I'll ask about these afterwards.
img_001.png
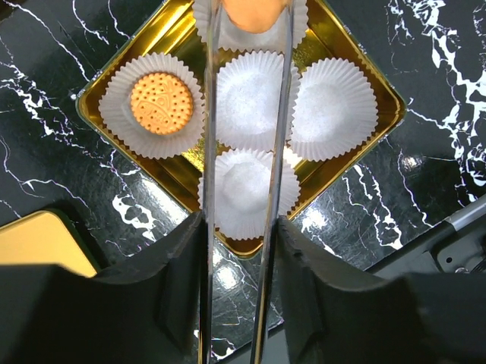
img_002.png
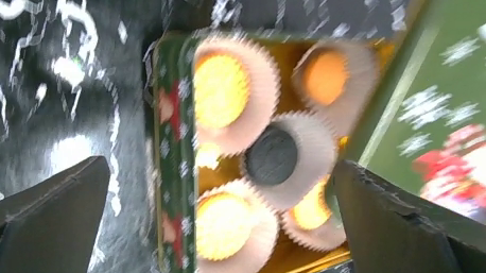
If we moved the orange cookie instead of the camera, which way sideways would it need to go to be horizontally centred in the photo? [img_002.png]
Left.
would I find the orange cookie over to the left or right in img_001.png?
Left.
